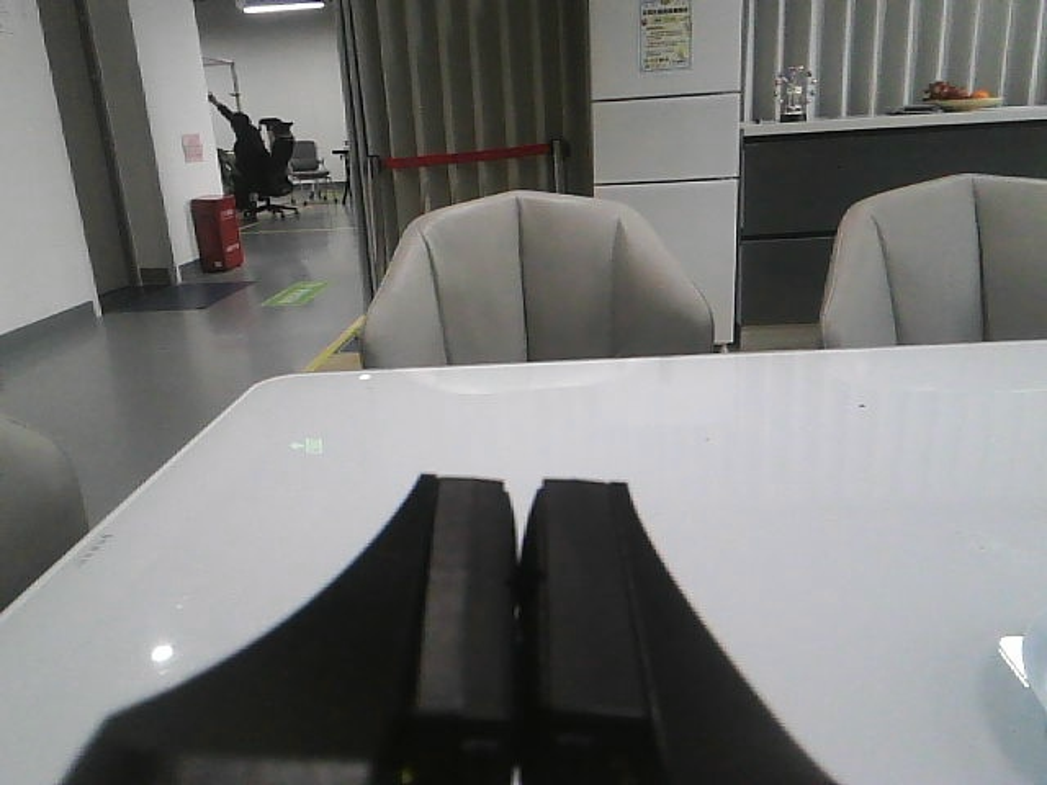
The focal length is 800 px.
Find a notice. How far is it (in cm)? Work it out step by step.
Location: (666, 33)
Edges: (640, 35), (692, 35)
Size in the image = 692 - 640 = 52 px
True size: about 19.9 cm
Depth = focal length * true size / size in the image = 800 * 19.9 / 52 = 306.2 cm
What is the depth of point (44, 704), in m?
0.408
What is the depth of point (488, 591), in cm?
9.0
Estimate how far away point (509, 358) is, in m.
1.199
